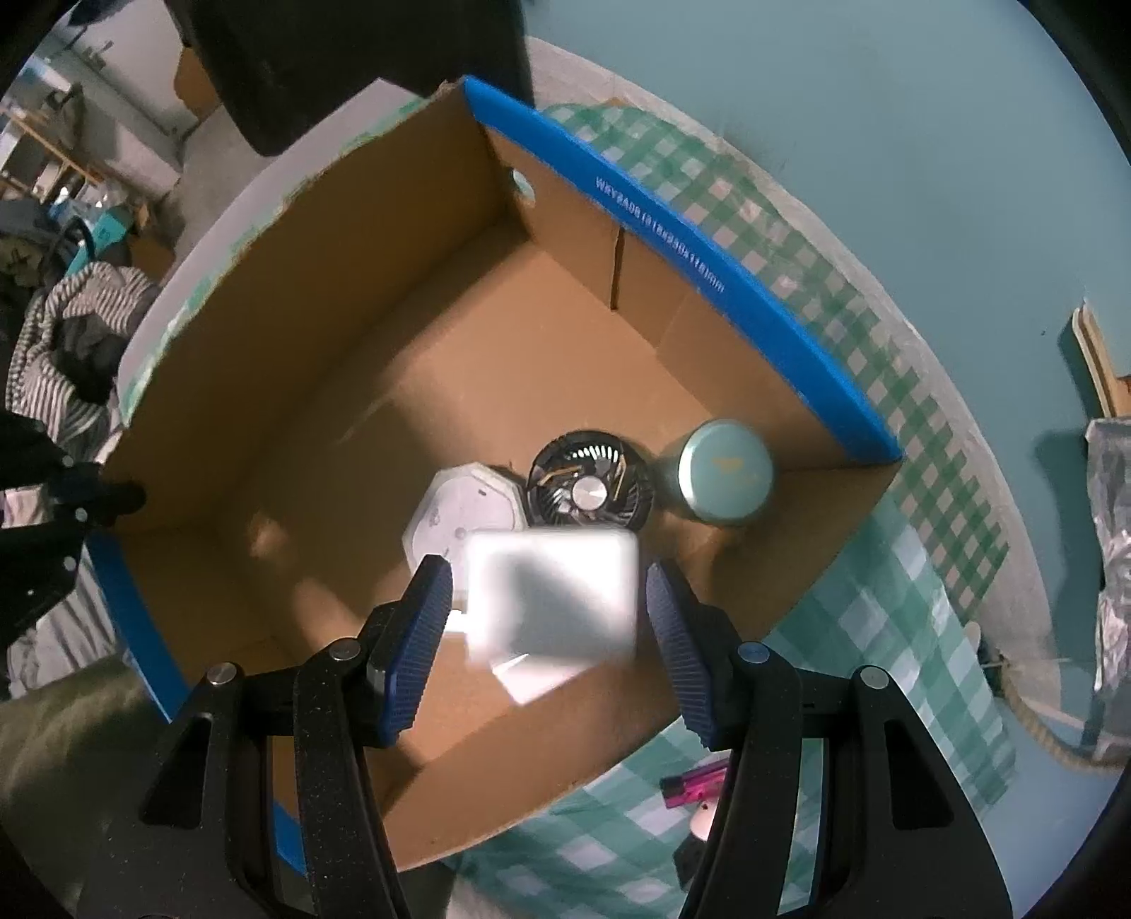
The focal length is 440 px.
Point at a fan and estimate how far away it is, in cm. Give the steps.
Location: (587, 476)
Opposite edges: (529, 476), (650, 482)
Span in pixels = √((650 − 529)² + (482 − 476)²) = 121 px
True span ≈ 5.3 cm
Distance from the camera = focal length × true span / span in pixels = 440 × 5.3 / 121 = 19.3 cm
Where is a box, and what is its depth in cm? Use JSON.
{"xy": [473, 288], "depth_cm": 23.0}
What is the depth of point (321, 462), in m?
0.228
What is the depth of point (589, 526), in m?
0.171
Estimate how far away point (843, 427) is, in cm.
11.9
